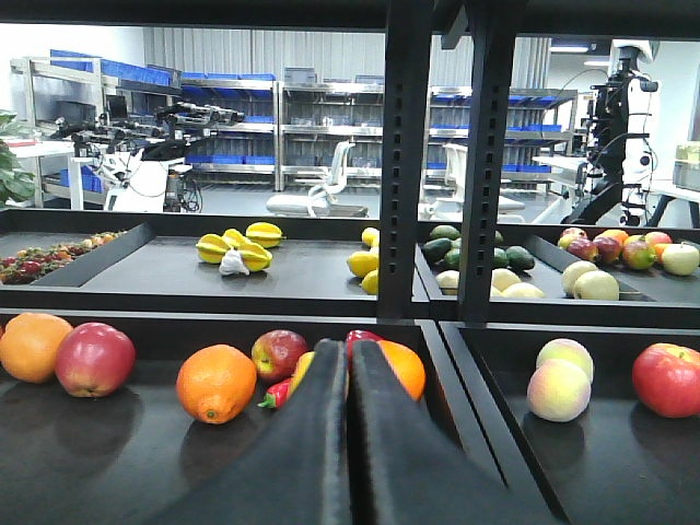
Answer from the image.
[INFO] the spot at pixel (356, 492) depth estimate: 97 mm
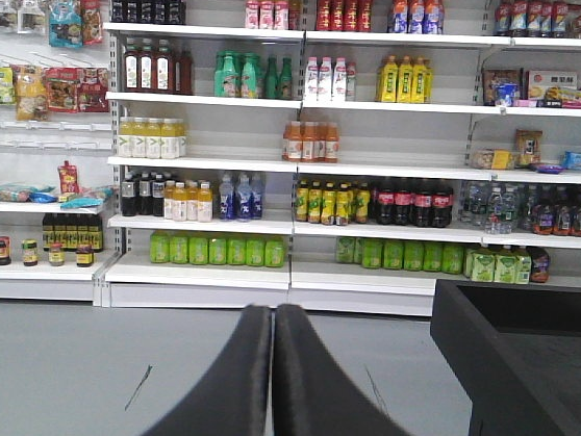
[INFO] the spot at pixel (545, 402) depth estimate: 530 mm
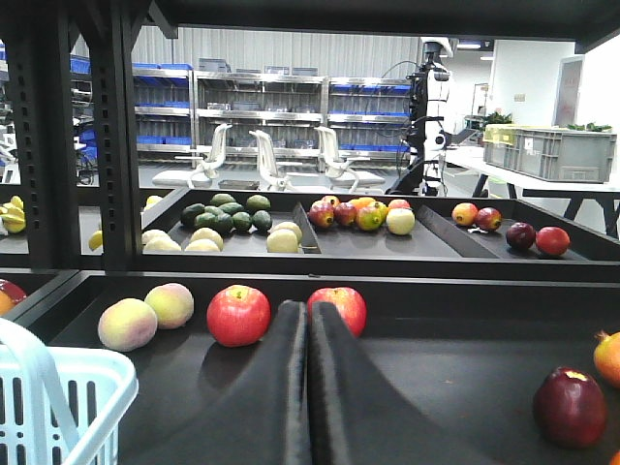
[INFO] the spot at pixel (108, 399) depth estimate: 416 mm
